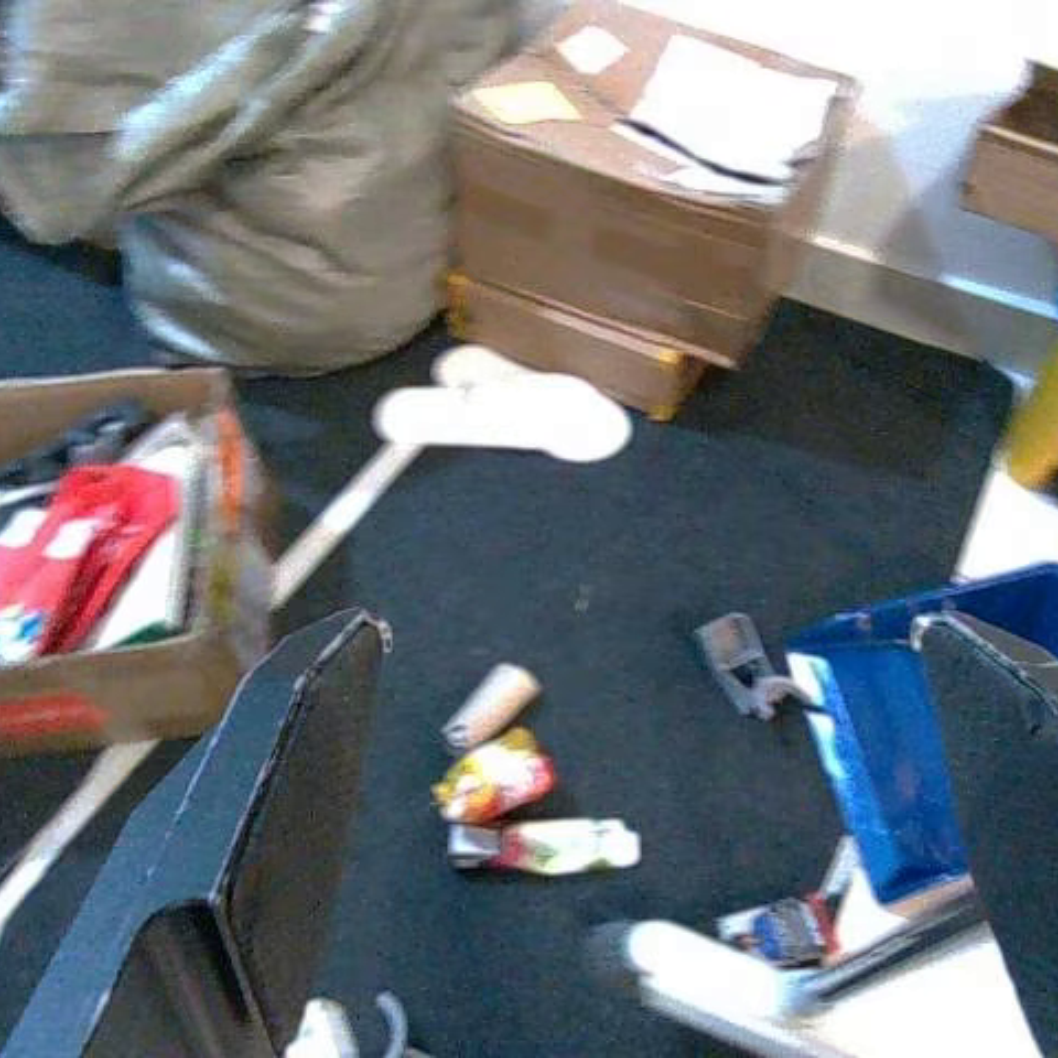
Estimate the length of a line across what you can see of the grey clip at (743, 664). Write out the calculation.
True size ≈ 10.3 cm
Edge pixels: (712, 620), (775, 708)
Size in the image = √((775 - 712)² + (708 - 620)²) = 108 px
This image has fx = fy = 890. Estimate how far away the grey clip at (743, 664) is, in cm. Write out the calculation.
Distance from the camera = focal length × true size / size in the image = 890 × 10.3 / 108 = 84.9 cm
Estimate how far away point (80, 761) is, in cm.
82.3
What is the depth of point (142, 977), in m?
0.063
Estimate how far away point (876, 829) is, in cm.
78.7
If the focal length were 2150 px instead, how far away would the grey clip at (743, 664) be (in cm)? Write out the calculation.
Distance from the camera = focal length × true size / size in the image = 2150 × 10.3 / 108 = 205.0 cm
